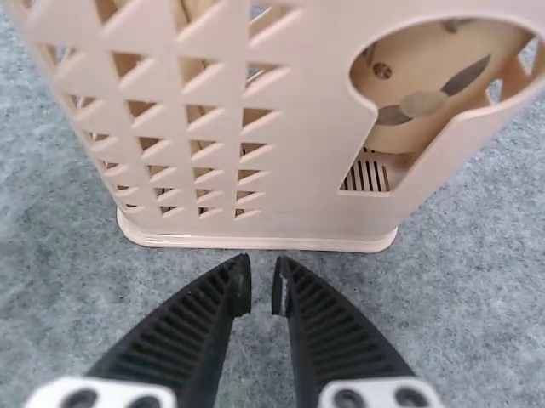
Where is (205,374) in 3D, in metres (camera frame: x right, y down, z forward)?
(-0.017, 0.039, 0.088)

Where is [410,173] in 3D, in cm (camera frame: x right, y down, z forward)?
(4.6, -1.1, 13.3)

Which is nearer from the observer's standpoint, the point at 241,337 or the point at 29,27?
the point at 29,27

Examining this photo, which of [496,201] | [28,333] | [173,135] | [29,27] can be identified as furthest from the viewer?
[496,201]

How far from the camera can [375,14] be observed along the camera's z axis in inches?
3.12

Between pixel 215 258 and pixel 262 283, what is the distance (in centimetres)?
2.6

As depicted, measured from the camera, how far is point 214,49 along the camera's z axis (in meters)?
0.09

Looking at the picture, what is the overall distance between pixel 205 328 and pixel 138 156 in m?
0.06

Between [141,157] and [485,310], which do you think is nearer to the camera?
[141,157]

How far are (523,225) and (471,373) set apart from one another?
0.09 meters

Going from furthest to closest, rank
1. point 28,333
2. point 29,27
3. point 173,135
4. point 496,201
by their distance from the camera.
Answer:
point 496,201, point 28,333, point 173,135, point 29,27

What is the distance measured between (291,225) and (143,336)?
9.3cm

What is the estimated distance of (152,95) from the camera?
10.1 cm

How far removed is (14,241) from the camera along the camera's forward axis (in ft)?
0.59

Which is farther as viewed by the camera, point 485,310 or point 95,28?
point 485,310

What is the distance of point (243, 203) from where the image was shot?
0.15 meters

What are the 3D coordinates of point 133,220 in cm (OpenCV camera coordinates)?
(-6.4, 0.7, 17.0)

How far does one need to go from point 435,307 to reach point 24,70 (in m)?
0.27

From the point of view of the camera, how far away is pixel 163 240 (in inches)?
7.24

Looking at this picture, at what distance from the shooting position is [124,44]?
87 mm

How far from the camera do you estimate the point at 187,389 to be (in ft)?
0.26

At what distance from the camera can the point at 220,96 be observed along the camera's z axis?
0.331ft

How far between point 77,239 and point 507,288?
215mm
